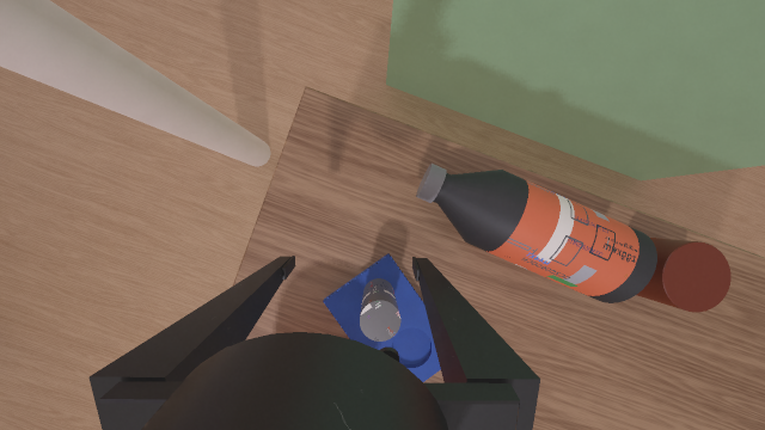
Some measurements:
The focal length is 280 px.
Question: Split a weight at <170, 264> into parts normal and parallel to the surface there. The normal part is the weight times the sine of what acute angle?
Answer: About 90 deg.

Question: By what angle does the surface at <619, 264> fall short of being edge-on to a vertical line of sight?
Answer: About 83 deg.

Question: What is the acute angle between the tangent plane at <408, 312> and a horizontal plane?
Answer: About 0 deg.

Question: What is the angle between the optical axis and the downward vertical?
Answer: About 2 deg.

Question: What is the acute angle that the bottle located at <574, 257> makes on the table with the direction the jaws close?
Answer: About 23 deg.

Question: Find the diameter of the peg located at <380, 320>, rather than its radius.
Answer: About 2.8cm.

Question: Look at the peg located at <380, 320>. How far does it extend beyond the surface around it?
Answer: About 6.5cm.

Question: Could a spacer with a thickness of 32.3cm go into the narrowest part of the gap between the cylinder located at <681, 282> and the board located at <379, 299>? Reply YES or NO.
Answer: NO.

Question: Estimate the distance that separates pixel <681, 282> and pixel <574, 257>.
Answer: About 10.1cm.

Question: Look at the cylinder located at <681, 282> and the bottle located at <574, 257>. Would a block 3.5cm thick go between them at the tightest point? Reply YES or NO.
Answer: NO.

